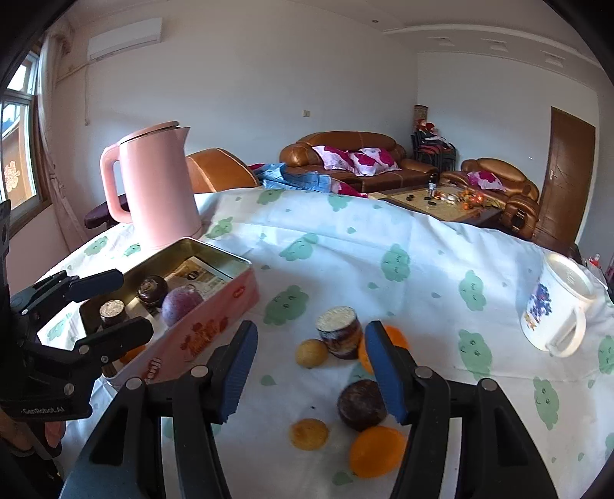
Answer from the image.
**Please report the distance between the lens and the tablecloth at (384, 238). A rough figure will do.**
34 cm.

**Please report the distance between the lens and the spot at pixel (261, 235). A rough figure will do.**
40 cm.

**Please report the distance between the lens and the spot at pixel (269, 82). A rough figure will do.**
205 cm.

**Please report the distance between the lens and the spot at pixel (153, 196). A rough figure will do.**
32 cm.

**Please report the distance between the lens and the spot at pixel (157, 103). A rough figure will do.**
153 cm.

